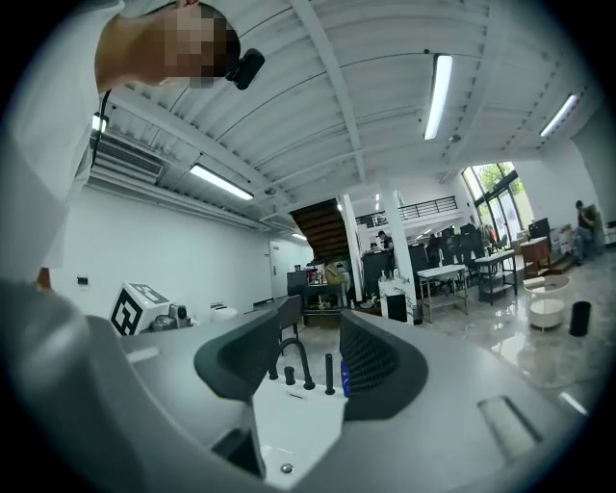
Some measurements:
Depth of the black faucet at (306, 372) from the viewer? ~1.7 feet
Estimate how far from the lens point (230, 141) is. ~5.4 feet
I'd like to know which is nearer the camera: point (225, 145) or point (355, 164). point (225, 145)
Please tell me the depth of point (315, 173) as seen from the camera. ~8.8 feet
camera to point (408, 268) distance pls ~7.2 feet
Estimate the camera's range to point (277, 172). ~8.3 feet
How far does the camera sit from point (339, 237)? ~13.8 feet
